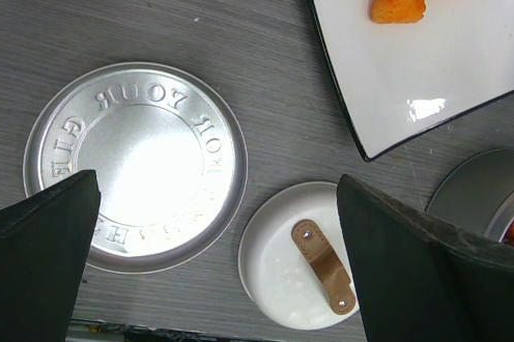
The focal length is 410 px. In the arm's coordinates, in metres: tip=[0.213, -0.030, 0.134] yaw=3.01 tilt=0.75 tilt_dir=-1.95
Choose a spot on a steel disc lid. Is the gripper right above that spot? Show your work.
Steel disc lid: at (159, 137)
Spot straight below the gripper: (177, 132)
Error right in the image ≈ -0.012 m
Error up in the image ≈ -0.003 m
Image right, in the arm's axes = (cos(yaw), sin(yaw)) = (cos(3.01), sin(3.01)) = (-0.991, 0.131)
Image up, in the arm's axes = (-sin(yaw), cos(yaw)) = (-0.131, -0.991)
Move = error right · image right + error up · image up = -0.012 · (-0.991, 0.131) + (-0.003) · (-0.131, -0.991) = (0.012, 0.001) m
New position = tip + move = (0.213, -0.030) + (0.012, 0.001) = (0.225, -0.029) m
Distance to move = √(0.012² + 0.001²) = 0.012 m
Lined up (within 0.02 m)? 0.012 < 0.02, so yes
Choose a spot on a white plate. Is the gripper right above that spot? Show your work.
White plate: at (407, 78)
Spot straight below the gripper: (177, 132)
Error right in the image ≈ 0.158 m
Error up in the image ≈ 0.037 m
Image right, in the arm's axes = (cos(yaw), sin(yaw)) = (cos(3.01), sin(3.01)) = (-0.991, 0.131)
Image up, in the arm's axes = (-sin(yaw), cos(yaw)) = (-0.131, -0.991)
Move = error right · image right + error up · image up = 0.158 · (-0.991, 0.131) + 0.037 · (-0.131, -0.991) = (-0.161, -0.016) m
New position = tip + move = (0.213, -0.030) + (-0.161, -0.016) = (0.052, -0.046) m
Distance to move = √((-0.161)² + (-0.016)²) = 0.162 m
Lined up (within 0.02 m)? 0.162 ≥ 0.02, so no
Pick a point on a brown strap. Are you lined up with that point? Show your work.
Brown strap: at (313, 246)
Spot straight below the gripper: (177, 132)
Error right in the image ≈ 0.088 m
Error up in the image ≈ -0.075 m
Image right, in the arm's axes = (cos(yaw), sin(yaw)) = (cos(3.01), sin(3.01)) = (-0.991, 0.131)
Image up, in the arm's axes = (-sin(yaw), cos(yaw)) = (-0.131, -0.991)
Move = error right · image right + error up · image up = 0.088 · (-0.991, 0.131) + (-0.075) · (-0.131, -0.991) = (-0.077, 0.086) m
New position = tip + move = (0.213, -0.030) + (-0.077, 0.086) = (0.136, 0.056) m
Distance to move = √((-0.077)² + 0.086²) = 0.115 m
Lined up (within 0.02 m)? 0.115 ≥ 0.02, so no
